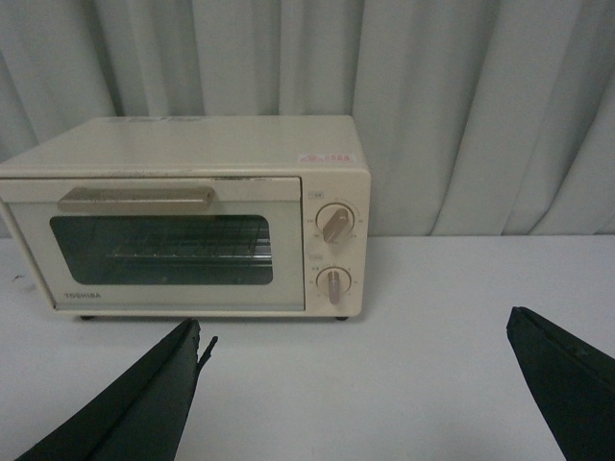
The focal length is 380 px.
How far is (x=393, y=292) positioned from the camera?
1.642 ft

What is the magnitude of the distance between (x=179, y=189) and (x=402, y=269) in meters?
0.343

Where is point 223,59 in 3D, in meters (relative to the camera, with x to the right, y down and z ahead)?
(-0.097, -0.203, 0.438)

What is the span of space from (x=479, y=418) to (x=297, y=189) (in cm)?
26.7

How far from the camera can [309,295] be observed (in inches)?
14.55

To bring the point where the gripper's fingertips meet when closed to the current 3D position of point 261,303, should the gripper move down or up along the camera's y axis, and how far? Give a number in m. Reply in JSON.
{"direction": "down", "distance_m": 0.047}

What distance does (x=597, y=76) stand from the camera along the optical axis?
452 mm

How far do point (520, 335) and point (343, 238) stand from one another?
0.241 m

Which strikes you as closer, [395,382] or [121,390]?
[121,390]

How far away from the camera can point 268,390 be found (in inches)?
14.71

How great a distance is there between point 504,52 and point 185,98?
0.377 metres

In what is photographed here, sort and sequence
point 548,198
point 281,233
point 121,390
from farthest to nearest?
point 548,198
point 281,233
point 121,390

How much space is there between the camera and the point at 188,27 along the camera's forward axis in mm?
429

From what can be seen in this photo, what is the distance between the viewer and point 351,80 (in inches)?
18.23

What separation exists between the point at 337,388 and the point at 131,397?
0.334 m

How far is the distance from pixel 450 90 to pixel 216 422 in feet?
1.470

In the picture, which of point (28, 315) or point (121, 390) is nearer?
point (121, 390)

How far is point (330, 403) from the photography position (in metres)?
0.362

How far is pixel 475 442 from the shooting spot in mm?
330

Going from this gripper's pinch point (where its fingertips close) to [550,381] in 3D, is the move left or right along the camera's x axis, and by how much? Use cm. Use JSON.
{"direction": "right", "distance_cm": 4.6}

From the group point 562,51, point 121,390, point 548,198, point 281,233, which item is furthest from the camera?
point 548,198

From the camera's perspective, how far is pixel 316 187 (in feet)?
1.034

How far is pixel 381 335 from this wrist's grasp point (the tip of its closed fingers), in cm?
35.4

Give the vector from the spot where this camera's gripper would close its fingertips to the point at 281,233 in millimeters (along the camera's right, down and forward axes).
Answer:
(-32, -24, 238)

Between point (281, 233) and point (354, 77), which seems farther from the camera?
point (354, 77)

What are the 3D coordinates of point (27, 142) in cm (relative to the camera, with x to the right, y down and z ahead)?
(-36.8, -12.1, 49.6)

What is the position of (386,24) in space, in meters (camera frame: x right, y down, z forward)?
(0.086, -0.230, 0.413)
